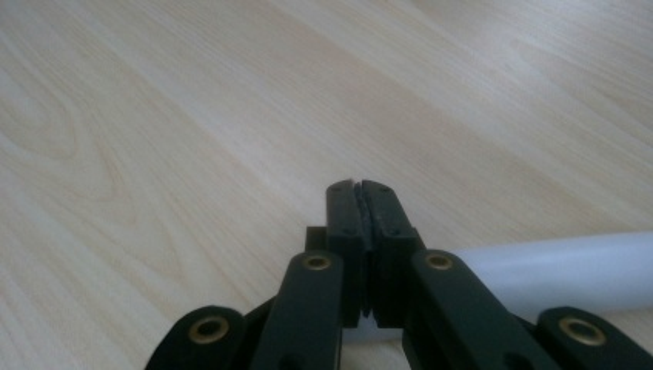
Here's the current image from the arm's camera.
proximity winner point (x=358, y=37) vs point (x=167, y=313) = point (x=167, y=313)
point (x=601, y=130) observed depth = 15.0 cm
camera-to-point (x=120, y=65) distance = 16.8 cm
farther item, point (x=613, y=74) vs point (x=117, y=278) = point (x=613, y=74)
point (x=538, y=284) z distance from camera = 9.4 cm
